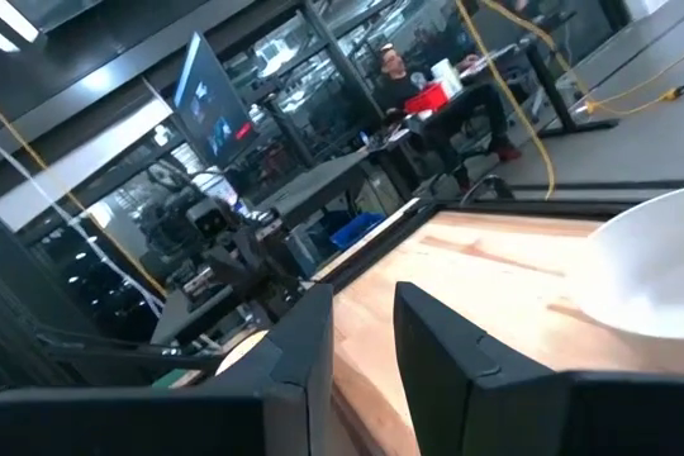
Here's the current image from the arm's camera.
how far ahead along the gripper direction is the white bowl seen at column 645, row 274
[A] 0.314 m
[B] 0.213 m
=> B
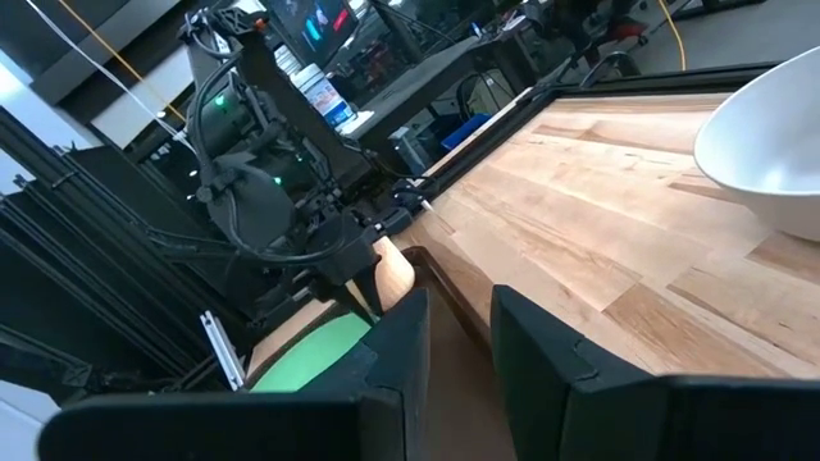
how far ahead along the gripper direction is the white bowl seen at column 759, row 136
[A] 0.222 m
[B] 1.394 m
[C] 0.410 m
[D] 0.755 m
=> A
